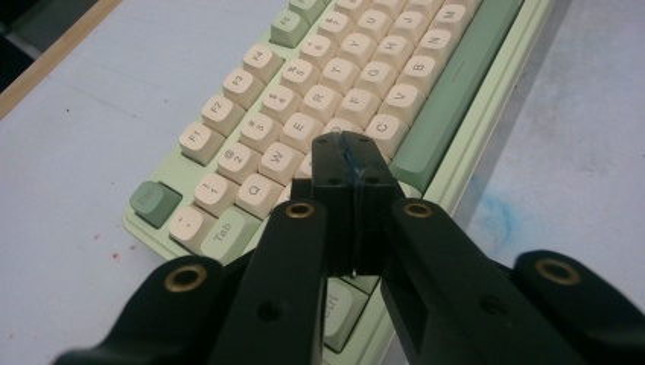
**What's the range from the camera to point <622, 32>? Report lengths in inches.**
~6.7 inches.

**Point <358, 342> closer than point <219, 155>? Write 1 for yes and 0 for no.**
1

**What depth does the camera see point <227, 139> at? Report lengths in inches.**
~6.8 inches.

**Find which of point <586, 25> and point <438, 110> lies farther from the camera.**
Point <586, 25>.

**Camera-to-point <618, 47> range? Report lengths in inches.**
~6.6 inches.

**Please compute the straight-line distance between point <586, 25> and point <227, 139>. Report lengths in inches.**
~8.0 inches.

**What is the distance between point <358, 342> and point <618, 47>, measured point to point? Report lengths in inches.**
~7.6 inches.

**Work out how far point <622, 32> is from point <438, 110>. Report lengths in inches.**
~4.5 inches.

